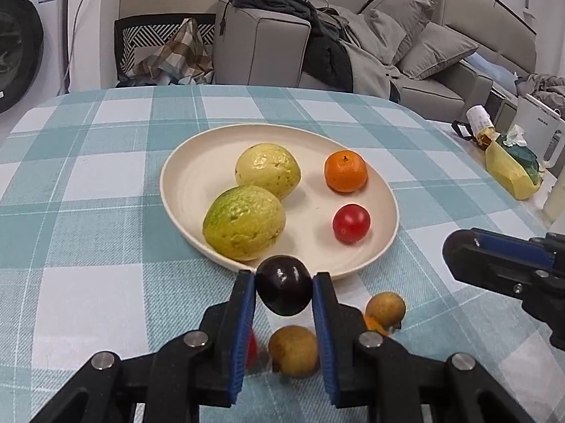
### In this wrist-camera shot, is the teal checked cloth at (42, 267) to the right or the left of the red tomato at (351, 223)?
left

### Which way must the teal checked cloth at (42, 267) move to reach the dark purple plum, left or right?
right

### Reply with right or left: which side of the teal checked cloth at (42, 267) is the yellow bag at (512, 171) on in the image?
right

